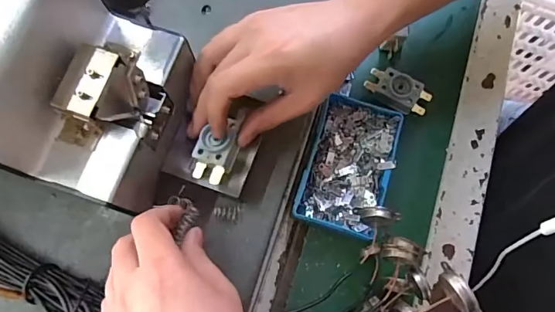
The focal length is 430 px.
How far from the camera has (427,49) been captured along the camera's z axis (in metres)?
0.423

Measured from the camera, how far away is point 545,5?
1.968 feet

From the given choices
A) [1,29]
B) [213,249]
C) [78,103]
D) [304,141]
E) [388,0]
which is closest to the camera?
[1,29]

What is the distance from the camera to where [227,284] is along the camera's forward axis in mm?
265

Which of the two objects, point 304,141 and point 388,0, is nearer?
point 388,0

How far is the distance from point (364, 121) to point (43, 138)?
25.2 centimetres

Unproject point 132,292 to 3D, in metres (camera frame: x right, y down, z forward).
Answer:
(-0.081, 0.076, 0.240)

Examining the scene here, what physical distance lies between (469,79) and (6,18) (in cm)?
37.2

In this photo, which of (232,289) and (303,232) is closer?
(232,289)

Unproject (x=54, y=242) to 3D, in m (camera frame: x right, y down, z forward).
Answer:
(-0.178, 0.069, 0.344)

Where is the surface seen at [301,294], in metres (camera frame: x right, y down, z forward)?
(0.020, 0.117, 0.362)

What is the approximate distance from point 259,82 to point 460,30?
248mm

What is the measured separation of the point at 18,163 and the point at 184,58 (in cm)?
13.1

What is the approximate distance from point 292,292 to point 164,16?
276 millimetres

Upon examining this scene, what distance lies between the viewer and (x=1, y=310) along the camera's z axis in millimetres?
334

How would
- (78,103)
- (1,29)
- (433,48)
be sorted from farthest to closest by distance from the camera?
(433,48)
(78,103)
(1,29)

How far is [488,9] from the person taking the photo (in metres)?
0.424

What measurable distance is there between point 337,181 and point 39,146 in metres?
0.228

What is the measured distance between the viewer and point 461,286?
246 mm

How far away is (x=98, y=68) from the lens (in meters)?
0.265

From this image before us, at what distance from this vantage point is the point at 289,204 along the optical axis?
363 mm

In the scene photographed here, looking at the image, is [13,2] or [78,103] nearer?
[13,2]

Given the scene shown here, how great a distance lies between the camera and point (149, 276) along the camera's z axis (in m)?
0.241
